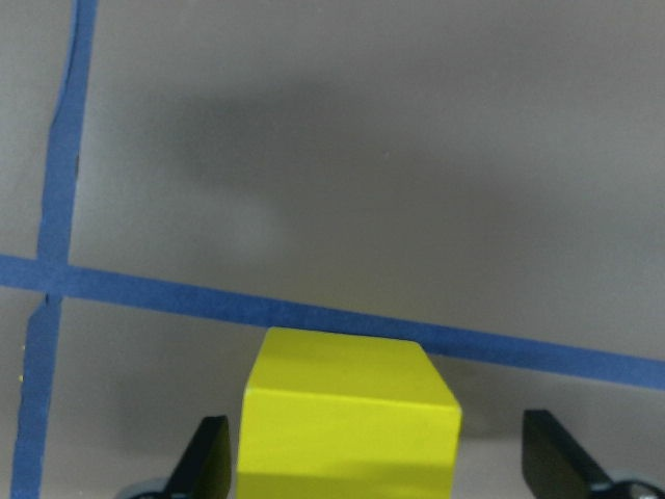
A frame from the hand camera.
Question: Along the camera's optical axis, how much farther is the spot at (56, 395) than the spot at (427, 468)?
Answer: around 1.8 inches

Question: Has the spot at (437, 137) got more than 8 inches of space between it and the camera?
Answer: nope

Question: I want to know how far the spot at (59, 351) is from the camera.
Answer: around 6.1 inches

Question: Estimate the distance from the camera to the spot at (155, 379).
Answer: around 6.2 inches

Question: How much distance lies between the spot at (59, 351) and the spot at (175, 98), point to point?
Answer: around 3.5 inches

Question: Work out how far the spot at (56, 395) is from the spot at (437, 137).
Answer: around 5.8 inches

Question: quick q: the spot at (186, 377) under 9 inches from the cam?
Answer: yep

Question: Need depth of the spot at (175, 98) from the camera.
Answer: around 5.8 inches

